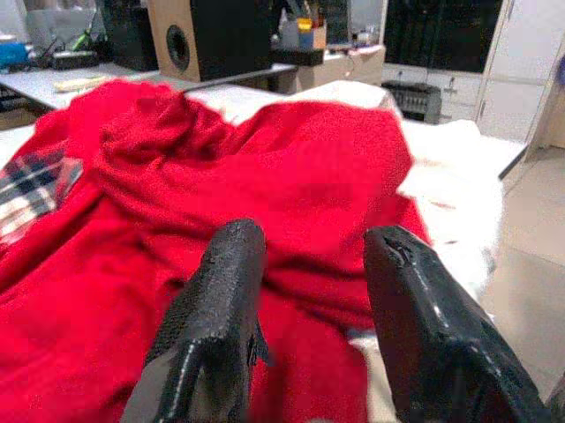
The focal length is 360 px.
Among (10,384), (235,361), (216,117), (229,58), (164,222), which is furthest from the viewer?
(229,58)

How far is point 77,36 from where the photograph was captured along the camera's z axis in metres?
1.243

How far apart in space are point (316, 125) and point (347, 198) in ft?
0.289

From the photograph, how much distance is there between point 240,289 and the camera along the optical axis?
0.218 feet

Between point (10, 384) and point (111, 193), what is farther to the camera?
point (111, 193)

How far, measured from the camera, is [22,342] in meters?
0.153

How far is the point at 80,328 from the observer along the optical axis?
162 mm

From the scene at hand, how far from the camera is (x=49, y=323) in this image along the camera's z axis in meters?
0.160

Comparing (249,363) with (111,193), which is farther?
(111,193)

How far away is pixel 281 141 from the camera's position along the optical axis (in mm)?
272

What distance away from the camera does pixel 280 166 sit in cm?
21.2

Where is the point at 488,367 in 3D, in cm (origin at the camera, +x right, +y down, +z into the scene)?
(3.2, 2.5, 5.6)

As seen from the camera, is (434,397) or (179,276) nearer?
(434,397)

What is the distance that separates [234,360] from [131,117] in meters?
0.234

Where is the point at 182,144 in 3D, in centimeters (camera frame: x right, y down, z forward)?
(-7.0, -4.5, 24.4)

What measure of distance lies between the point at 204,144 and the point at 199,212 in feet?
0.278

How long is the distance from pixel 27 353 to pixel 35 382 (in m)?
0.016

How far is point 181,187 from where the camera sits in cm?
19.9

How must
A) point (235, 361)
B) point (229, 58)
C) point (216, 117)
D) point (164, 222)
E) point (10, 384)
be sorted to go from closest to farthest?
point (235, 361) → point (10, 384) → point (164, 222) → point (216, 117) → point (229, 58)

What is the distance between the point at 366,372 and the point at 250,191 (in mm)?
111

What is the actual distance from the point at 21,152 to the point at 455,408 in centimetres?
31.6

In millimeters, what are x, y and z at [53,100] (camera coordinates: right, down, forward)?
(-530, -255, 811)

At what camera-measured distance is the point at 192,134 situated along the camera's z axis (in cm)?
25.1
